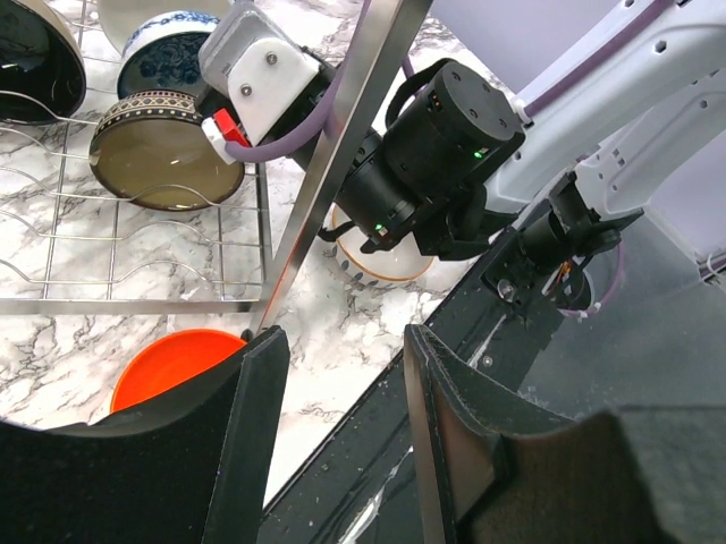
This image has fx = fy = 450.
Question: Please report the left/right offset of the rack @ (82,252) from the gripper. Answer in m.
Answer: About 0.234 m to the left.

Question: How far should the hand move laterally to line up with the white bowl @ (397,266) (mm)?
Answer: Should be 40 mm to the right.

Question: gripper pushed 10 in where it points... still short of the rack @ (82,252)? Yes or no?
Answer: no

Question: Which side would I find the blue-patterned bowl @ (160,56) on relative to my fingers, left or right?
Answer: The answer is left.

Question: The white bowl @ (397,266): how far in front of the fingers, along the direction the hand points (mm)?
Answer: 219 mm more.

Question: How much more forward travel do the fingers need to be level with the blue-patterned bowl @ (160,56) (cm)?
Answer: Approx. 25.1 cm.

